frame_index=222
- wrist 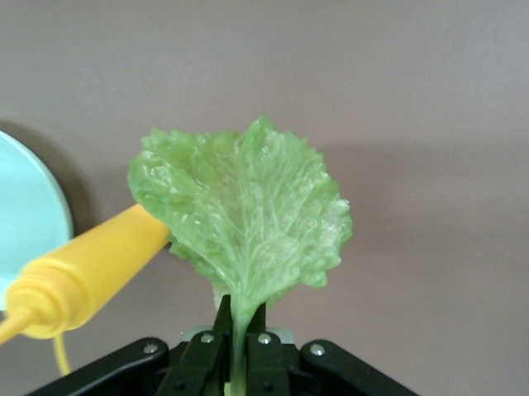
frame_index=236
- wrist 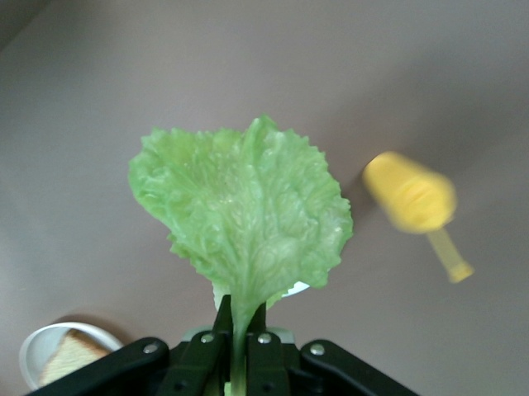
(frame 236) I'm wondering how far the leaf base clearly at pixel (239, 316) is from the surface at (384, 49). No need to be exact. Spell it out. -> Thirty-five centimetres.
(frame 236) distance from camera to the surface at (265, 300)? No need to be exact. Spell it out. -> Fifteen centimetres.
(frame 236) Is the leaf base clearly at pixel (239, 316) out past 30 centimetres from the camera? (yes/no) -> No.
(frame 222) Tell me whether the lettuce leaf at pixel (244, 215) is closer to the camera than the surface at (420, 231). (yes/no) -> Yes.
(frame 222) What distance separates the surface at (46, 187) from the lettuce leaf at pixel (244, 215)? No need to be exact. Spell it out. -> Twenty-seven centimetres.
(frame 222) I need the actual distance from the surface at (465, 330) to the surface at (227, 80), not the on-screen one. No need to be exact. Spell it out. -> Thirty-three centimetres.
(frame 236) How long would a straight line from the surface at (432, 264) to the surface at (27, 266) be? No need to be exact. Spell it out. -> Sixty-two centimetres.
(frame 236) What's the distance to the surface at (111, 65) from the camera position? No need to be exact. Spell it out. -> Forty centimetres.
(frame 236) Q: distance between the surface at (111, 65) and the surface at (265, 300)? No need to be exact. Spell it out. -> Thirty-eight centimetres.
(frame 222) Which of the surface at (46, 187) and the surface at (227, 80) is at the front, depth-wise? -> The surface at (227, 80).
